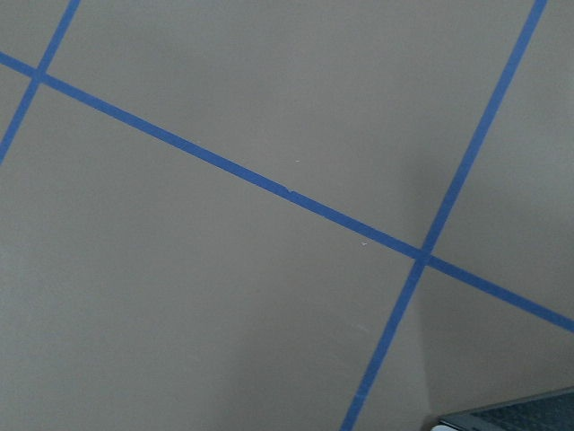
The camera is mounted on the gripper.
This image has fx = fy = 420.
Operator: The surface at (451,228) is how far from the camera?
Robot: Roughly 36.6 centimetres from the viewpoint.
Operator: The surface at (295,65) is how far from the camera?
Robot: Roughly 38.1 centimetres from the viewpoint.
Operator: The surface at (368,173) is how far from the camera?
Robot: Roughly 37.3 centimetres from the viewpoint.
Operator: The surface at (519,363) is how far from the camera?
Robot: Roughly 35.8 centimetres from the viewpoint.
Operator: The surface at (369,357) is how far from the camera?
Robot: Roughly 36.7 centimetres from the viewpoint.
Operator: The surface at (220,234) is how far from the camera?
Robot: Roughly 38.1 centimetres from the viewpoint.
